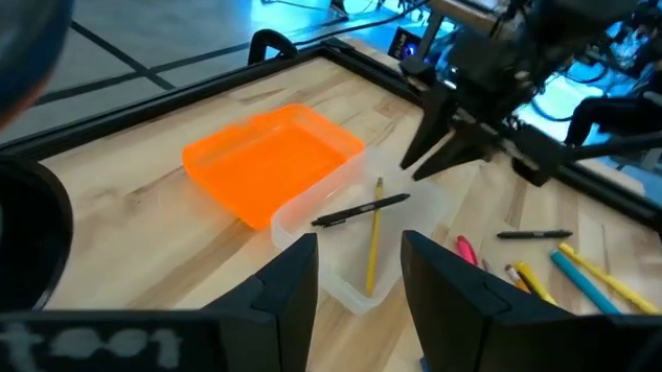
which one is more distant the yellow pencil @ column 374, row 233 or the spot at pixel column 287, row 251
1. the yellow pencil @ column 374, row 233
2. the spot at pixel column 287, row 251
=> 1
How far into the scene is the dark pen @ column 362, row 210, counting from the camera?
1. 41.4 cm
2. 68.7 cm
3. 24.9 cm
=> 1
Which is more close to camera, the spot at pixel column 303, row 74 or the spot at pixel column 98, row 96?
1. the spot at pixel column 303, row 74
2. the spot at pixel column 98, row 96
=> 1
